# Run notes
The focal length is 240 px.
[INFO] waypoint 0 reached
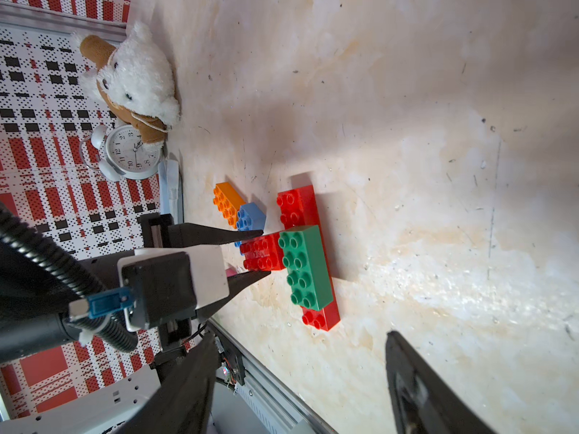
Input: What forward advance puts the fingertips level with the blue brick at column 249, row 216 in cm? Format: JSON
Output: {"estimate_cm": 20.4}
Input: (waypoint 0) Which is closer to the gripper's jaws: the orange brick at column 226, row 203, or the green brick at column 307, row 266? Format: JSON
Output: {"estimate": "green brick"}
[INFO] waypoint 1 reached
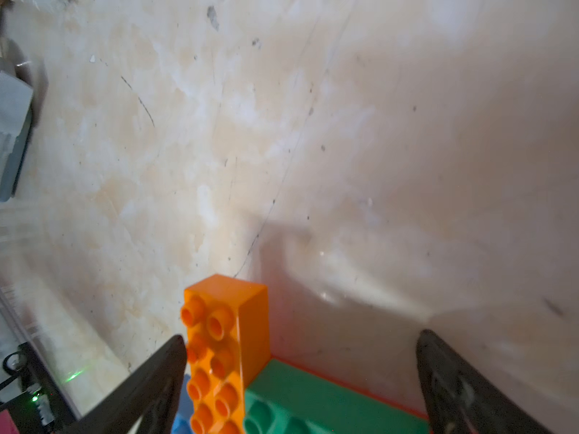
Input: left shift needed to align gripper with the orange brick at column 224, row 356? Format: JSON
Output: {"estimate": true}
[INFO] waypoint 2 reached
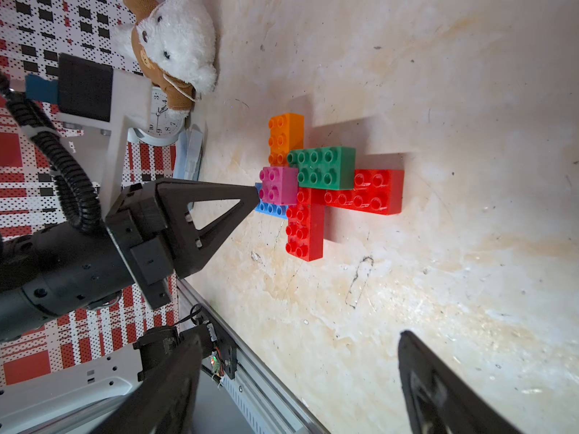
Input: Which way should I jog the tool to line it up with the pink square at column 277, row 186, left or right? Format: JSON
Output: {"estimate": "left"}
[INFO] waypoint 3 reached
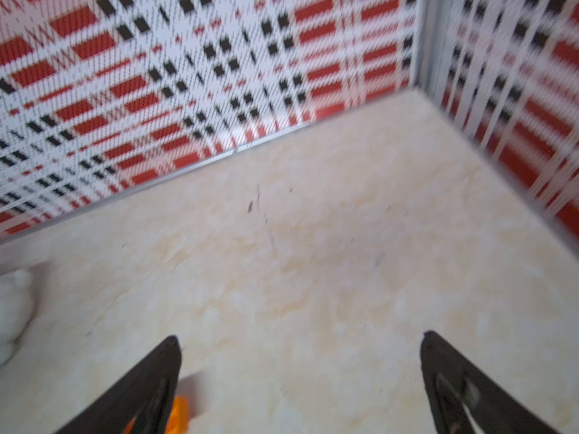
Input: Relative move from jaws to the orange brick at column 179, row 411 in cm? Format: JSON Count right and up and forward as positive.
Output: {"right_cm": -13.4, "up_cm": -22.8, "forward_cm": 9.2}
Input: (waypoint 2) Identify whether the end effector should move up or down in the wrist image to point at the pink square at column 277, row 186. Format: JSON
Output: {"estimate": "up"}
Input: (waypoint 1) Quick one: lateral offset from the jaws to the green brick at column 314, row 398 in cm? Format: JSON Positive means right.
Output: {"right_cm": 0.7}
